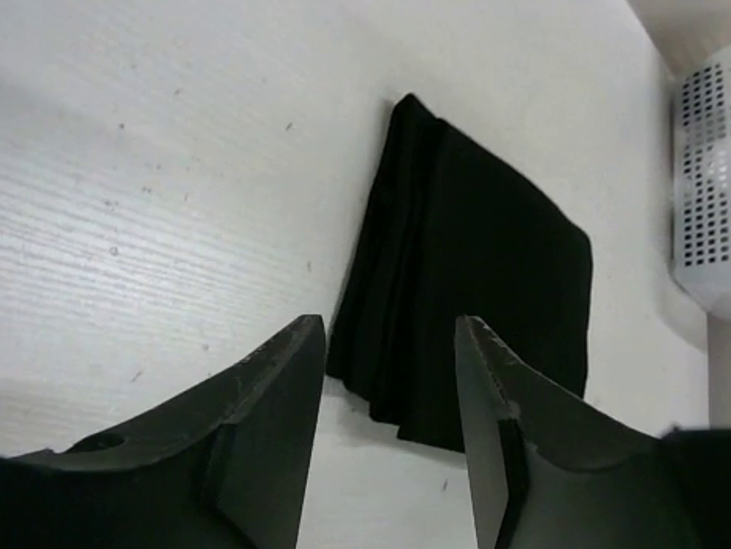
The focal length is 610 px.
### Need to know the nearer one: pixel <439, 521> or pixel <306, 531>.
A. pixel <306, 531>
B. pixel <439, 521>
A.

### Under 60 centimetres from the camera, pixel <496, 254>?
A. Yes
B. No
A.

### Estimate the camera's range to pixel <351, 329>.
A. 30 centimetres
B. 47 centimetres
A.

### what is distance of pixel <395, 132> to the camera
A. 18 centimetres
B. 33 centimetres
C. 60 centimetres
B.

